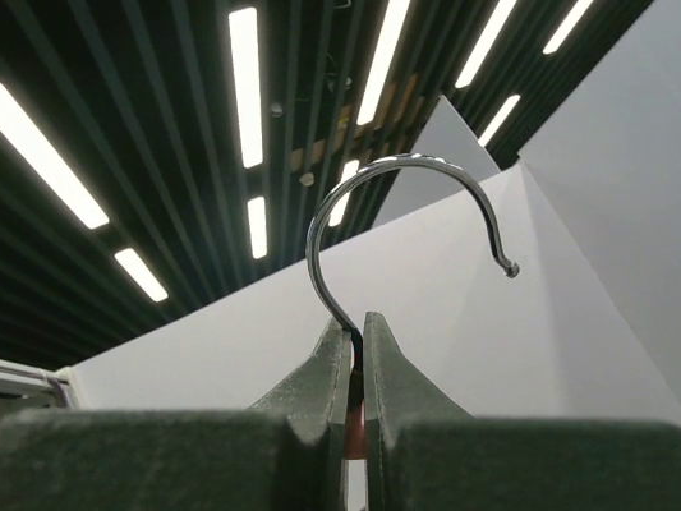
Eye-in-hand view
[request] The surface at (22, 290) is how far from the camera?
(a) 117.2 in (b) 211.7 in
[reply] (a) 117.2 in
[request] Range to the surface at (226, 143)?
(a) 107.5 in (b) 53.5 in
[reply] (a) 107.5 in
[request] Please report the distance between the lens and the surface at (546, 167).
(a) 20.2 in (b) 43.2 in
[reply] (b) 43.2 in
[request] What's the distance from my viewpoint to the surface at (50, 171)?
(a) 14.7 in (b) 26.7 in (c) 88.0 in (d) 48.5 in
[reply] (c) 88.0 in
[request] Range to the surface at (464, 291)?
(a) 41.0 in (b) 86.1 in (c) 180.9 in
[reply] (a) 41.0 in
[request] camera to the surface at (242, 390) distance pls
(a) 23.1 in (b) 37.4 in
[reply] (b) 37.4 in
